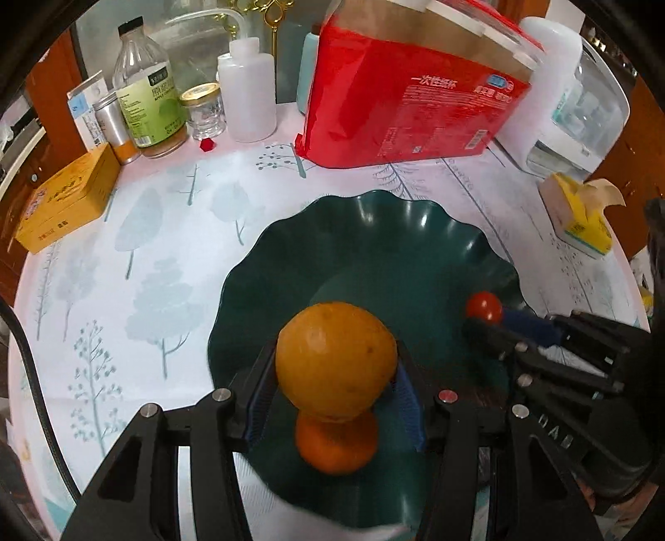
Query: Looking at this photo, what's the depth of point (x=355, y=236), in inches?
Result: 7.5 inches
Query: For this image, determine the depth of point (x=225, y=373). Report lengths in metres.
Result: 0.131 metres
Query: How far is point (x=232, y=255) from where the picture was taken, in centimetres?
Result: 19.1 centimetres
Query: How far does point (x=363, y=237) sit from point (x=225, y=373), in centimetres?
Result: 13.6 centimetres
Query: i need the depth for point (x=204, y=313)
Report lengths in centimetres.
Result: 16.8 centimetres
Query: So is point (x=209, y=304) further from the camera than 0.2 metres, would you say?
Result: no
